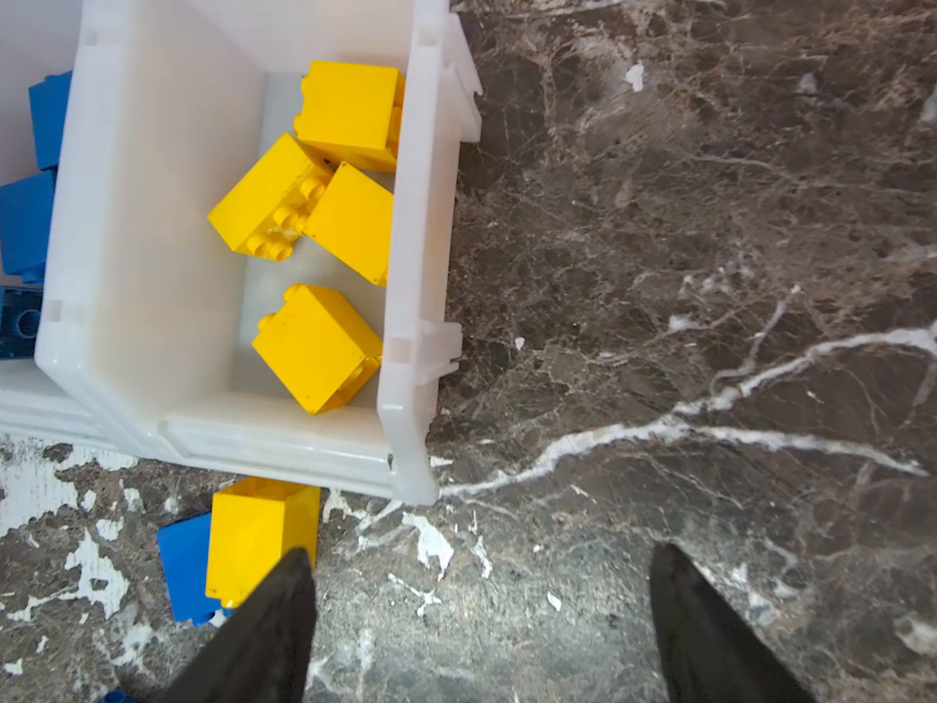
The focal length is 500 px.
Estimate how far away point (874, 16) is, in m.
0.203
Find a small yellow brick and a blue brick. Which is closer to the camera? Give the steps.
Small yellow brick: pixel (267, 513), depth ≈ 20.0 cm
Blue brick: pixel (3, 311), depth ≈ 22.6 cm
Comparison: 20.0 < 22.6
Closer to the camera: small yellow brick
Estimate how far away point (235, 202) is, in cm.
20.8
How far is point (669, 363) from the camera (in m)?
0.207
